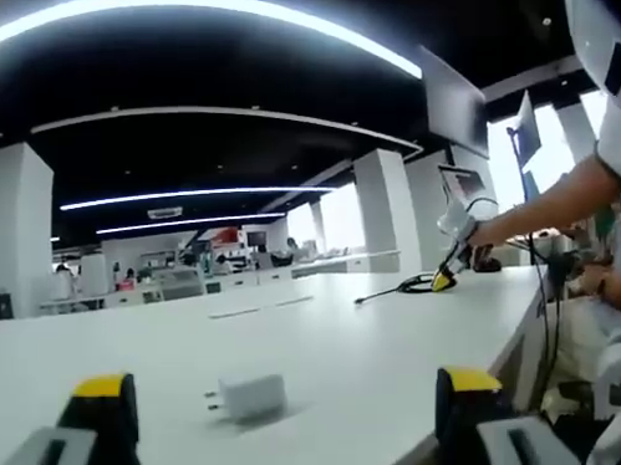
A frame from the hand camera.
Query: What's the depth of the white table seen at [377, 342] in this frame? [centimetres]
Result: 31.4
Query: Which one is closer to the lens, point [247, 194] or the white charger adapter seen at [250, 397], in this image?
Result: white charger adapter seen at [250, 397]
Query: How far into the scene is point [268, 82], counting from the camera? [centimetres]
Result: 264.3
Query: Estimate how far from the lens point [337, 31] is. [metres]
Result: 1.699
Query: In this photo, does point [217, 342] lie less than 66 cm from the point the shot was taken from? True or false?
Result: true
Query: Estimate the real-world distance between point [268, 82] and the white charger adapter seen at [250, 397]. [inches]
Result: 122.9
